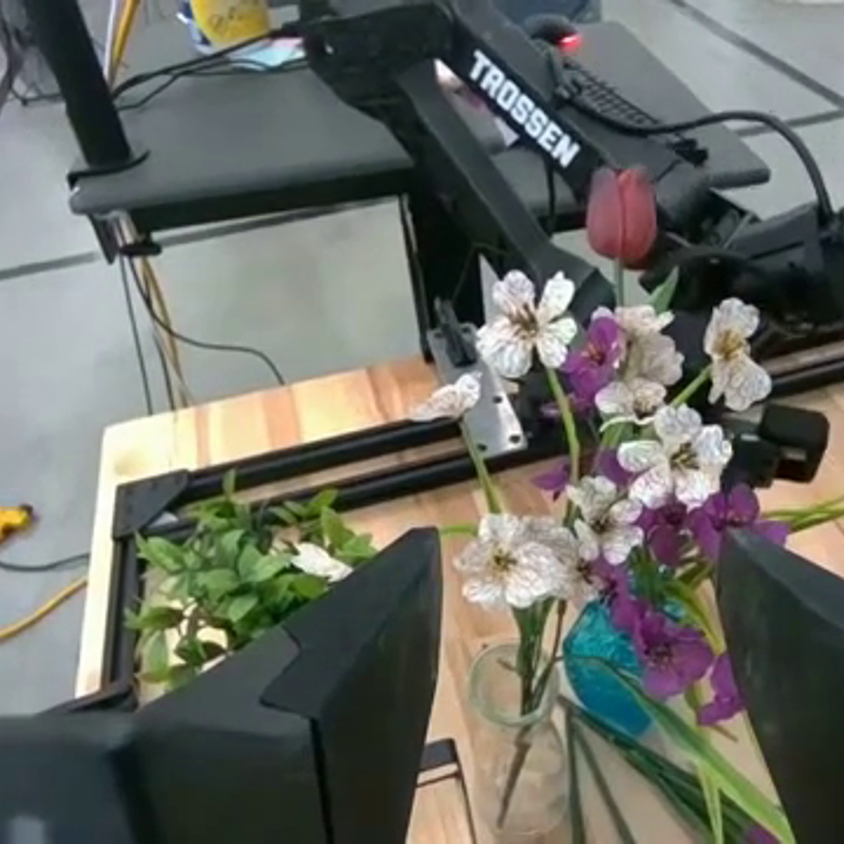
Q1. From the dark red bloom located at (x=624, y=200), which vertical direction in the image leads to the turquoise vase? Say up or down.
A1. down

Q2. Compared with 9 cm, is the dark red bloom narrower?
A2. Yes

